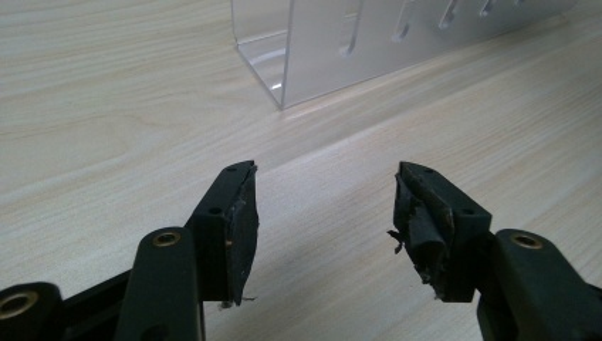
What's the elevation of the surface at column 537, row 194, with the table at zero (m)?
0.000 metres.
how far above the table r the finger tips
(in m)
0.034 metres.
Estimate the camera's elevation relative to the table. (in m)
0.132 metres.
